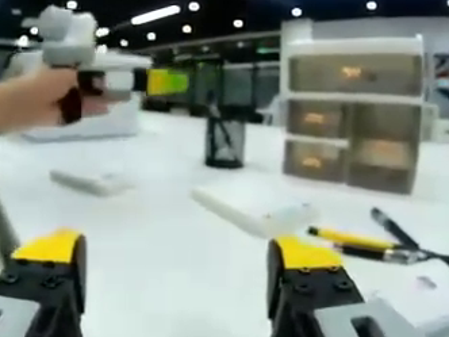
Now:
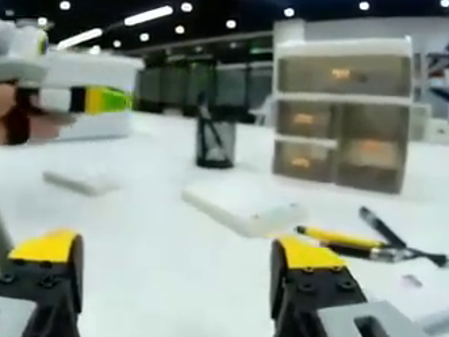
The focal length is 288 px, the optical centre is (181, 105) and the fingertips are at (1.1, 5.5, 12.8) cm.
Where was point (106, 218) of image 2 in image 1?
[113, 217]
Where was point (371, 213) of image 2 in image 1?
[382, 213]
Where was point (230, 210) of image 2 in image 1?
[241, 210]
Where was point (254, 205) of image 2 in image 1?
[266, 204]
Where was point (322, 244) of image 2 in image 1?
[335, 245]
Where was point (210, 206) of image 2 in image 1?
[220, 205]
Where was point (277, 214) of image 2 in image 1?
[289, 214]
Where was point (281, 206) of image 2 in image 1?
[293, 206]
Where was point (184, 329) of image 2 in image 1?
[188, 328]
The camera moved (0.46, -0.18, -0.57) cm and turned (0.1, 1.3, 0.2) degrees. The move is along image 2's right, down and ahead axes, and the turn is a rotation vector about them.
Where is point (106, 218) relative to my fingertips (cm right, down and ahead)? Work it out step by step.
Match in image 1: (113, 217)
Lens distortion: too large to triangulate
Depth ≈ 29.3 cm
Right of the camera ≈ -8.3 cm
Down from the camera ≈ 12.5 cm
Offset = (right, down, depth) − fingertips = (-8.3, 12.5, 29.3) − (1.1, 5.5, 12.8) = (-9.4, 7.0, 16.5) cm
Between the fingers? no
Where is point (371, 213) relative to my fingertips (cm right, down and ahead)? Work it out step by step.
Match in image 1: (382, 213)
Lens distortion: too large to triangulate
Depth ≈ 26.8 cm
Right of the camera ≈ 22.5 cm
Down from the camera ≈ 12.7 cm
Offset = (right, down, depth) − fingertips = (22.5, 12.7, 26.8) − (1.1, 5.5, 12.8) = (21.4, 7.2, 14.0) cm
Between the fingers? no
